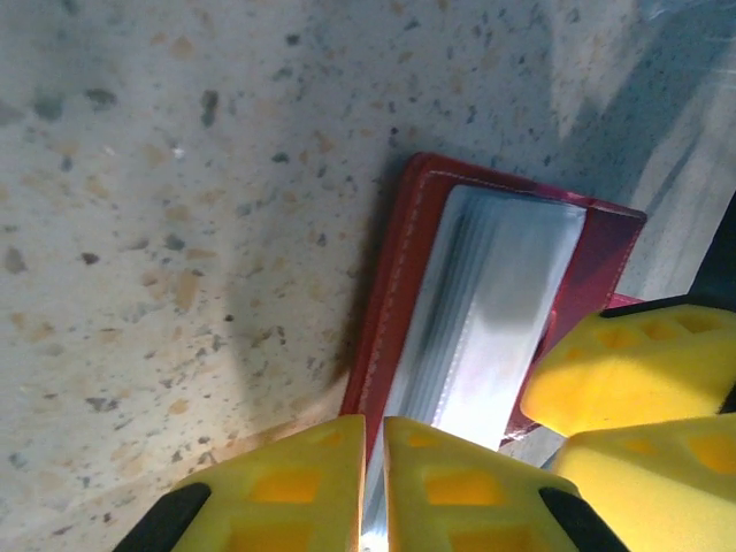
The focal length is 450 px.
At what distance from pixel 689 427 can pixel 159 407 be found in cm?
10.4

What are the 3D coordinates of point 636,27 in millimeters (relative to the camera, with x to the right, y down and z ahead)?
(85, -78, 139)

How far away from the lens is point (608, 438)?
0.096 m

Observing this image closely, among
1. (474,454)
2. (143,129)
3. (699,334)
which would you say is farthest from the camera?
(699,334)

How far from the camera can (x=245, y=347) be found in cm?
7.4

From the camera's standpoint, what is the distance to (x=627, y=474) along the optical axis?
0.296ft

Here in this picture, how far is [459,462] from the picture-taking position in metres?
0.069

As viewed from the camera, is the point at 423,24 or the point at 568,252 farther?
the point at 568,252

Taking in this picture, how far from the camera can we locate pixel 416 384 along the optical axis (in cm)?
10.1

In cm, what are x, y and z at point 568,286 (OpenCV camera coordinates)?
(7.4, 0.4, 16.4)

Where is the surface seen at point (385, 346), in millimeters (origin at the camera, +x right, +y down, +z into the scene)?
(4, 14, 91)

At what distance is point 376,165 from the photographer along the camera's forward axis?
8.0cm

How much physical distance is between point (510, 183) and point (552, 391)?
0.061 meters

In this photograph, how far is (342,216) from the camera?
3.11 inches

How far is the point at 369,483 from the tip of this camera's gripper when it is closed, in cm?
2.1

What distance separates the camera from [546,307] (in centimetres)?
13.3

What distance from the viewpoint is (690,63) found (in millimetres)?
196

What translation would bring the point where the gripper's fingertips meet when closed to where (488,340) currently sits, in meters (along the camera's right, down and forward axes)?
(0.028, -0.018, 0.018)

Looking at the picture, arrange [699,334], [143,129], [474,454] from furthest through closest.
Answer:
[699,334] → [474,454] → [143,129]

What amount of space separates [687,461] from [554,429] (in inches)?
1.74

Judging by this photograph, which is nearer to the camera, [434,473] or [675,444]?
[434,473]

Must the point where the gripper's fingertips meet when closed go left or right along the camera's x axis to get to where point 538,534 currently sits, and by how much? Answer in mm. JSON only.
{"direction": "right", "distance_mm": 19}

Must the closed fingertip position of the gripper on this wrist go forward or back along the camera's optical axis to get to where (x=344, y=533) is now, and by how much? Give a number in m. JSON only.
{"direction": "back", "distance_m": 0.040}

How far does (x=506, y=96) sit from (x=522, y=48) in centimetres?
1.0

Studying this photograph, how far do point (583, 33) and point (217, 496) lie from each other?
0.440ft

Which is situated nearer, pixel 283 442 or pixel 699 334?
pixel 283 442

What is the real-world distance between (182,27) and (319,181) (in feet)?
0.095
